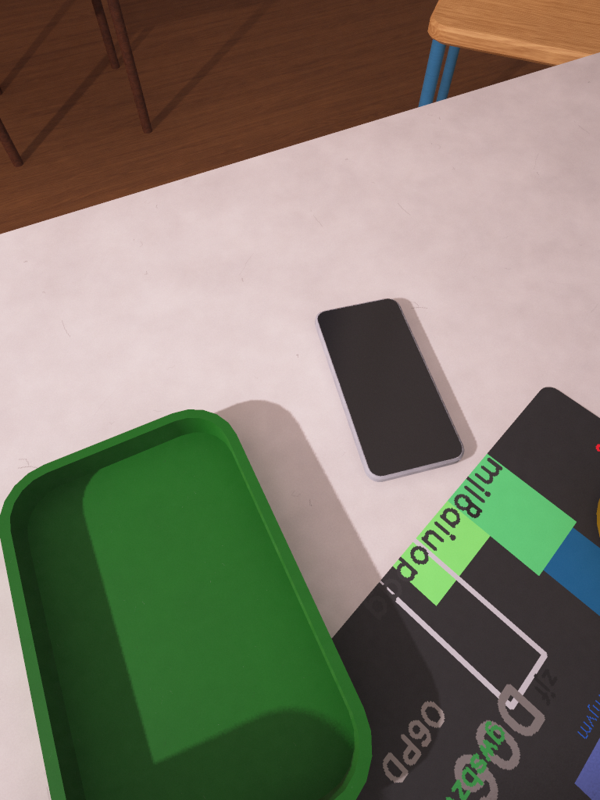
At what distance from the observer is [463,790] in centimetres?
26.6

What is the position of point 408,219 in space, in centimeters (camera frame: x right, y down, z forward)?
(10.2, -16.9, 47.4)

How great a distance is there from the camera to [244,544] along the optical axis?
0.323 meters

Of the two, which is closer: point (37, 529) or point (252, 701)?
point (252, 701)

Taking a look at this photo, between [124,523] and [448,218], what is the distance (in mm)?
386

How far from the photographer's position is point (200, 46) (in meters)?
1.756

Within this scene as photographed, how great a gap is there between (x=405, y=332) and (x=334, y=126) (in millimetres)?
1381

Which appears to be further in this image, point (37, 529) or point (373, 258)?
point (373, 258)

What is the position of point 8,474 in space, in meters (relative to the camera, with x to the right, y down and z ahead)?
(-0.201, 0.052, 0.349)

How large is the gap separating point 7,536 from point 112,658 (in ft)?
0.313

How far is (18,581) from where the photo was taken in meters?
0.290

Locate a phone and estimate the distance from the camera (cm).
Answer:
(387, 391), 37.4 cm

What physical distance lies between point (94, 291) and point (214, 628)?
28.9cm

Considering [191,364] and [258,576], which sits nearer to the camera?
[258,576]

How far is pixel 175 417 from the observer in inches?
13.45

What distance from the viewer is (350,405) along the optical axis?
14.50 inches

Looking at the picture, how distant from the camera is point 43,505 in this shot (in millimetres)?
335

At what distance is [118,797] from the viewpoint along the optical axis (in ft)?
0.855
